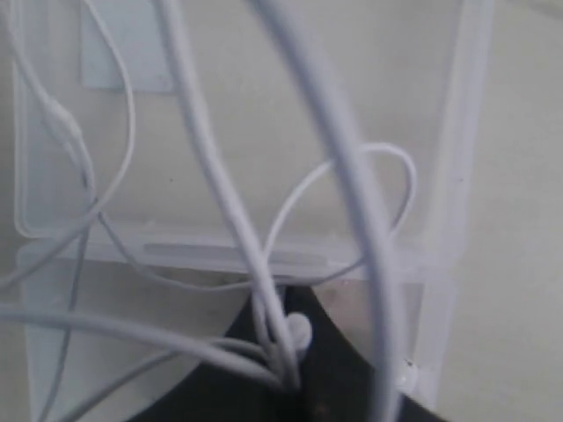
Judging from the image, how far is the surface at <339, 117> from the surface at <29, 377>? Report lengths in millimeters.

126

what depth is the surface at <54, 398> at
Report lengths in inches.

5.5

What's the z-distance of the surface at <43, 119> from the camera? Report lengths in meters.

0.121

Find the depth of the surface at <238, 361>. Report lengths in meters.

0.078

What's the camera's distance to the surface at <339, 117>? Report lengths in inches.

4.6

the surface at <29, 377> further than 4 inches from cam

Yes.

